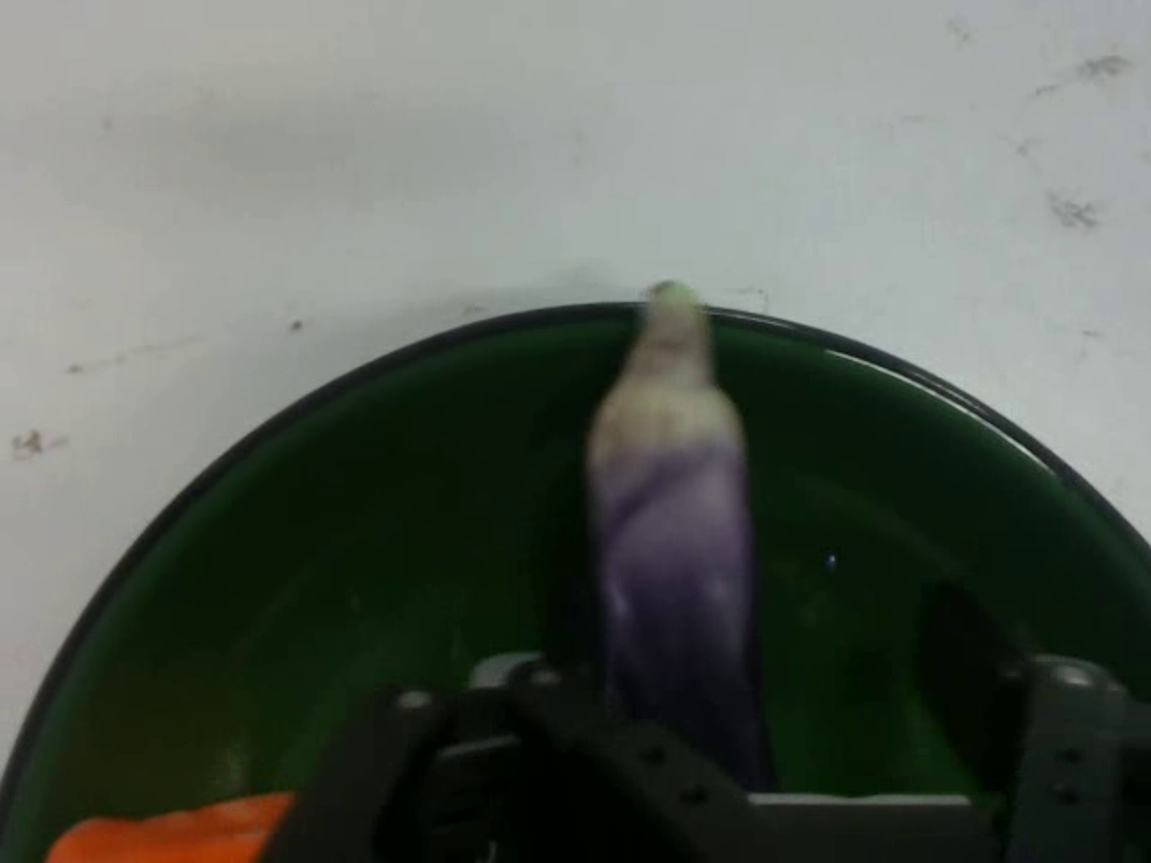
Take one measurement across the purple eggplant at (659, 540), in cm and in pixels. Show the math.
Actual span ≈ 2.6 cm
Opposite edges: (596, 546), (750, 533)
Span in the image = sqrt((750 - 596)^2 + (546 - 533)^2) = 155 px
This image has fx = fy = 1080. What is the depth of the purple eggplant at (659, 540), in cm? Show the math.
Distance from the camera = focal length * actual span / span in the image = 1080 * 2.6 / 155 = 18.1 cm
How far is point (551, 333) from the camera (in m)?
0.21
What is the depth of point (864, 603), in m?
0.21
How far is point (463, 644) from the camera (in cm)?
21.1
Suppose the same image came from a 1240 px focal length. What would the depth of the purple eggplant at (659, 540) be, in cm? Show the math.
Distance from the camera = focal length * actual span / span in the image = 1240 * 2.6 / 155 = 20.8 cm
